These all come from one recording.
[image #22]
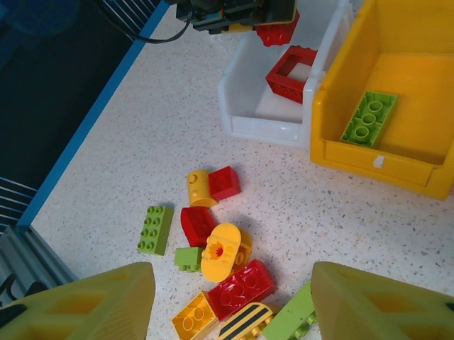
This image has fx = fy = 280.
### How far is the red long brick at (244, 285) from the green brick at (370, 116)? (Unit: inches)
8 inches

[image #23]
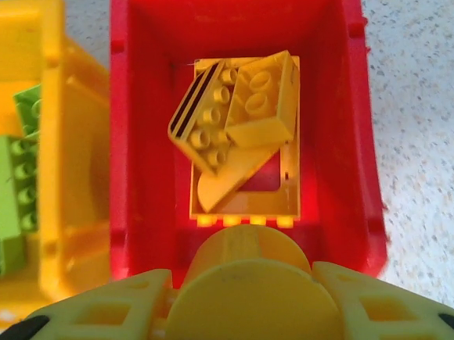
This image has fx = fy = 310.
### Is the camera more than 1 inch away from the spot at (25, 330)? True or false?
true

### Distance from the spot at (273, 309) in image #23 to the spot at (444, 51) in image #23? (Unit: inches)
9 inches

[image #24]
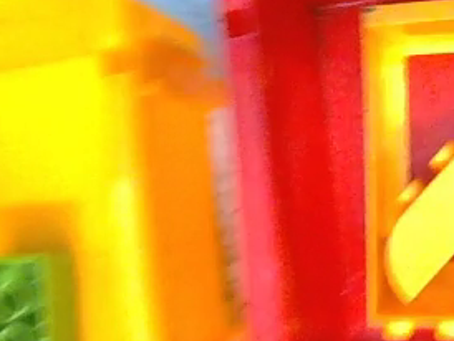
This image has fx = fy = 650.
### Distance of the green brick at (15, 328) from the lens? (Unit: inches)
10 inches

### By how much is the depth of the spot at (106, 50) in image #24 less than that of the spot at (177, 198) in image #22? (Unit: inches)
9 inches

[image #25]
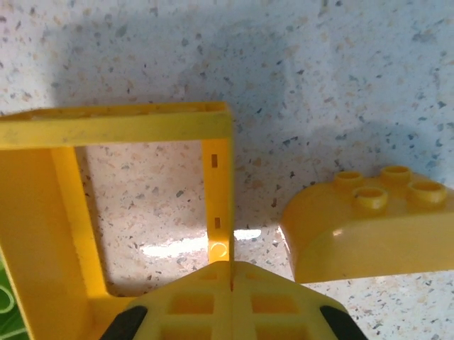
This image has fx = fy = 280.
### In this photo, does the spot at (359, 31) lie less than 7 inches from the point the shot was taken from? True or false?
true

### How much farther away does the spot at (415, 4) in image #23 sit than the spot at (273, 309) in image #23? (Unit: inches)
6 inches

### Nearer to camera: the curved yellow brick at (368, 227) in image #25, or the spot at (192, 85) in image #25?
the curved yellow brick at (368, 227) in image #25

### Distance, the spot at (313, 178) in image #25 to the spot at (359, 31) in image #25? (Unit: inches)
2 inches

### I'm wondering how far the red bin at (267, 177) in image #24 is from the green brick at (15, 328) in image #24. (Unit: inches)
5 inches

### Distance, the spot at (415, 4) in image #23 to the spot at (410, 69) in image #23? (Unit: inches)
2 inches

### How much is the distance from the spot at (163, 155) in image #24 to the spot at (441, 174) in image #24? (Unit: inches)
3 inches

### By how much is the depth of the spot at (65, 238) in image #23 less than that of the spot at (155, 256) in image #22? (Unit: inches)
9 inches

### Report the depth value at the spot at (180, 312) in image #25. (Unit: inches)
3 inches

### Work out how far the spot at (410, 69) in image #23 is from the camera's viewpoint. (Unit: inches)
8 inches

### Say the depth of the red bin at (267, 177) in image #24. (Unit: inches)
6 inches

